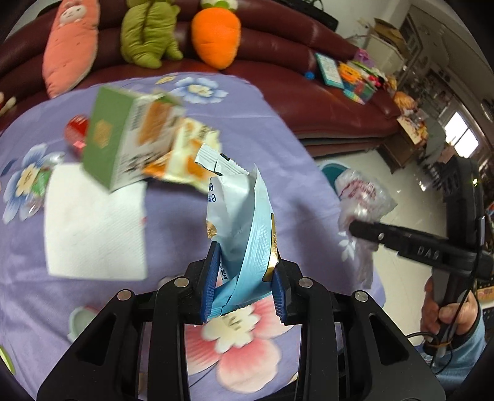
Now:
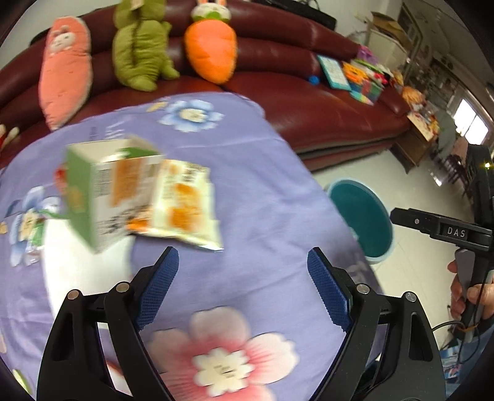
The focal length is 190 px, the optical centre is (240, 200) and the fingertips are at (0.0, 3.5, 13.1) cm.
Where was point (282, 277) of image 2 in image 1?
[285, 229]
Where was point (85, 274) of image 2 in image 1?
[95, 216]
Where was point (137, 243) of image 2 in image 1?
[149, 190]
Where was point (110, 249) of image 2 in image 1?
[125, 190]
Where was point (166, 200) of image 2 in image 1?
[184, 150]
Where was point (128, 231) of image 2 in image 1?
[143, 176]
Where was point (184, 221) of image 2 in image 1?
[198, 170]
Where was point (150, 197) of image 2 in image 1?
[169, 145]
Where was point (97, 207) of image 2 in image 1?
[125, 141]
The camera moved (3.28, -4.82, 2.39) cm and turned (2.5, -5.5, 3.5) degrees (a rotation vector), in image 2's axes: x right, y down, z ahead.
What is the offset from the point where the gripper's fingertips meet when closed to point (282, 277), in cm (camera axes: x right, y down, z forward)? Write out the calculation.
In image 1: (285, 229)
Lens distortion: too large to triangulate
Depth ≈ 21.7 cm
Right of the camera ≈ 5.2 cm
Down from the camera ≈ 9.6 cm
Offset = (right, down, depth) - fingertips = (5.2, 9.6, 21.7) - (0.0, 3.5, 13.1) = (5.2, 6.1, 8.6) cm
Between the fingers? no
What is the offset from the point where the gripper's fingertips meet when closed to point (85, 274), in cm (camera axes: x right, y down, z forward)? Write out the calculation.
In image 1: (95, 216)
Lens distortion: too large to triangulate
Depth ≈ 14.4 cm
Right of the camera ≈ -17.0 cm
Down from the camera ≈ 8.1 cm
Offset = (right, down, depth) - fingertips = (-17.0, 8.1, 14.4) - (0.0, 3.5, 13.1) = (-17.0, 4.6, 1.3) cm
Between the fingers? no
